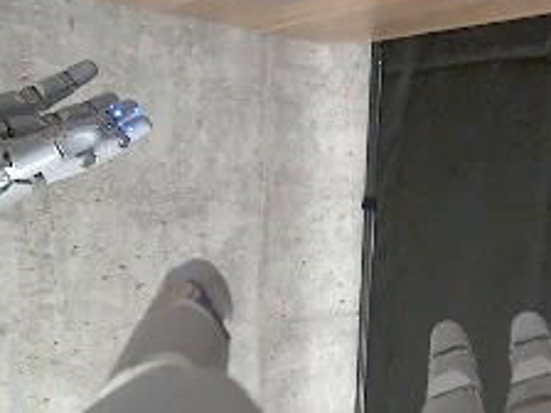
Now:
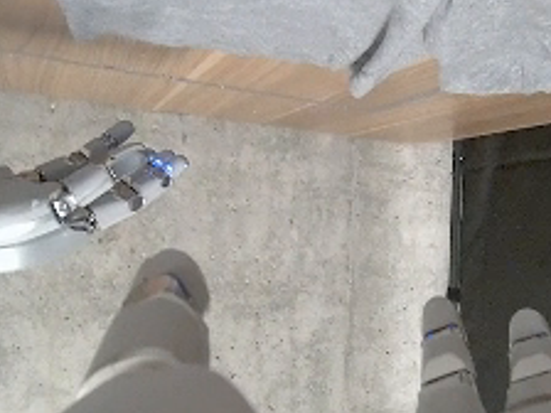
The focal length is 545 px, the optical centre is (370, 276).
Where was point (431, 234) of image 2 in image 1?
[349, 142]
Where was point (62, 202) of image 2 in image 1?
moved
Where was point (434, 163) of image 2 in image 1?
[352, 66]
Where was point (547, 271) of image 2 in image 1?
[460, 179]
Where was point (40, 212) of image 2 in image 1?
moved
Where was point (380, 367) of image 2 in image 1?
[295, 276]
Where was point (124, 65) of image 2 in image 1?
out of view
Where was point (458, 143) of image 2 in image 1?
[377, 46]
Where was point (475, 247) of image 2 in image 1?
[392, 154]
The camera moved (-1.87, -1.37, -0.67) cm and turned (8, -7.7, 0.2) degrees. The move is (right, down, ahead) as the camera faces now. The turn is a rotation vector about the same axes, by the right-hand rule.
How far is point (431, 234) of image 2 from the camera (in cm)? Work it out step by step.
Same point in image 1: (349, 142)
Lens distortion: small, but non-square pixels can throw off triangulation
Estimated depth ~ 108.6 cm
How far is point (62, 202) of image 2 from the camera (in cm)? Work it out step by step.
Same point in image 1: it moved, so can't triangulate
Estimated depth ~ 40.9 cm
